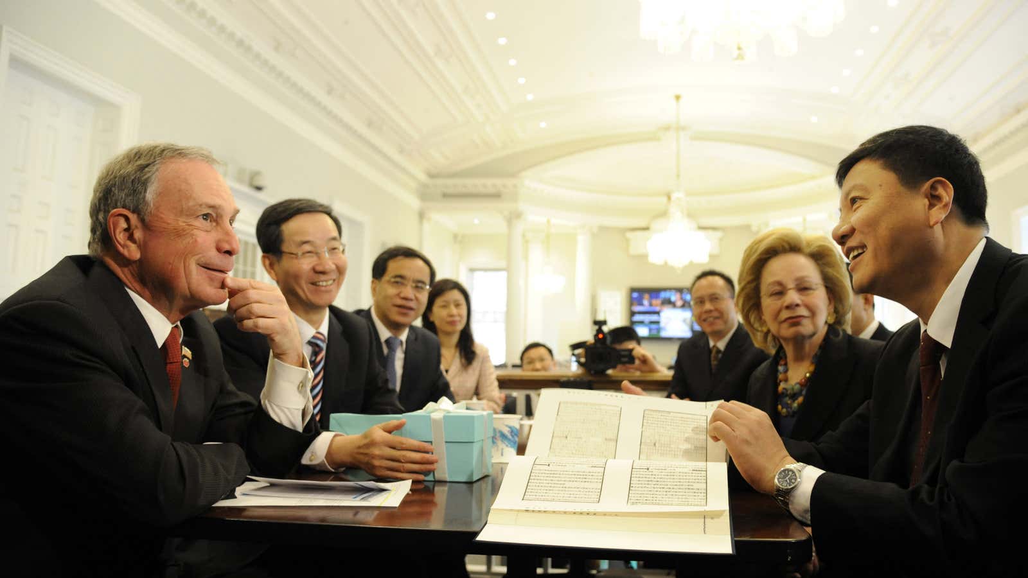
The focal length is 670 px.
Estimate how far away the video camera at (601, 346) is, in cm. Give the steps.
Edge pixels: (594, 320), (633, 363)
Actual span ≈ 30.1 cm
Span in pixels = sqrt((633 - 594)^2 + (363 - 320)^2) = 58 px
Depth = focal length * actual span / span in pixels = 670 * 30.1 / 58 = 347.7 cm
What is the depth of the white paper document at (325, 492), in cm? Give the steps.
Edge pixels: (234, 492), (409, 492)
Actual span ≈ 30.5 cm
Span in pixels = 409 - 234 = 175 px
Depth = focal length * actual span / span in pixels = 670 * 30.5 / 175 = 116.8 cm
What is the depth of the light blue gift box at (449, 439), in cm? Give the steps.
Edge pixels: (328, 427), (494, 427)
Actual span ≈ 32.5 cm
Span in pixels = 494 - 328 = 166 px
Depth = focal length * actual span / span in pixels = 670 * 32.5 / 166 = 131.2 cm
